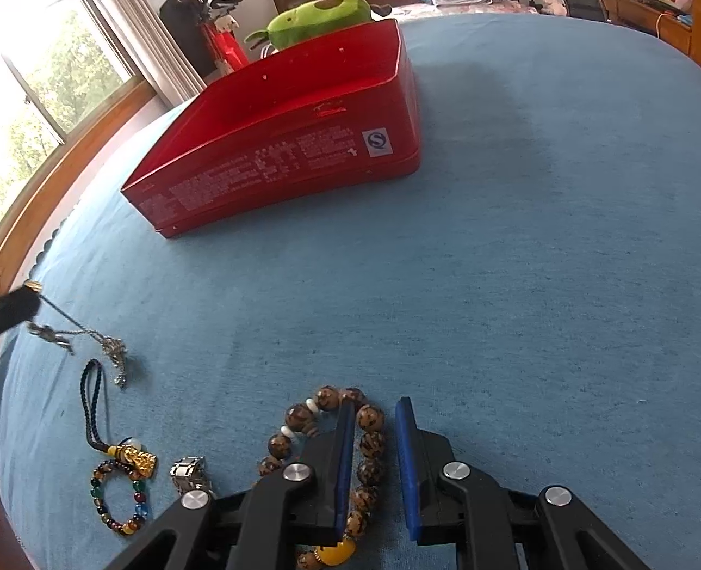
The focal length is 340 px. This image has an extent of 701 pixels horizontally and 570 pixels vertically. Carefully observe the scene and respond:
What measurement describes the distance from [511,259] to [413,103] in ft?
0.460

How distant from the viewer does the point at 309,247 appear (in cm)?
19.7

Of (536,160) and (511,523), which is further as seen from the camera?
(536,160)

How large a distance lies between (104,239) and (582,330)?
0.504 m

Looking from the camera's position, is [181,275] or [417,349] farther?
[181,275]

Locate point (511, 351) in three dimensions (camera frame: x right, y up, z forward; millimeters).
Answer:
(66, -26, 125)

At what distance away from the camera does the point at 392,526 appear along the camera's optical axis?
0.102 m

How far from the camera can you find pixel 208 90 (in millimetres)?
342

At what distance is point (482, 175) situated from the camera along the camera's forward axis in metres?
0.186

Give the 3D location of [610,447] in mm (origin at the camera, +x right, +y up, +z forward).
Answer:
(99, -59, 87)

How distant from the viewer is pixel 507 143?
0.197m

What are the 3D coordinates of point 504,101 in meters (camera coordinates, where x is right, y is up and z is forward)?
(0.124, 0.158, 0.229)

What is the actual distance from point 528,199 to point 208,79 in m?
2.420

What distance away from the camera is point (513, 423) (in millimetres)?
109

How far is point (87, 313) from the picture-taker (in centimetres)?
27.5

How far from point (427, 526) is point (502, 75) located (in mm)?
355

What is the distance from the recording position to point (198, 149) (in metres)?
0.196

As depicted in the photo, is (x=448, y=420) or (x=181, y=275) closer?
(x=448, y=420)

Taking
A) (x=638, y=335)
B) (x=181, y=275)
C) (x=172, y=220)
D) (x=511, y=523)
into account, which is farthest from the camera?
(x=172, y=220)

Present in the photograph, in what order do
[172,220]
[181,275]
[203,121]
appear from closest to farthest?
[181,275]
[172,220]
[203,121]

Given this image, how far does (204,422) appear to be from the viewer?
0.156 metres

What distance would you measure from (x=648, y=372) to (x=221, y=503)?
16.3 cm
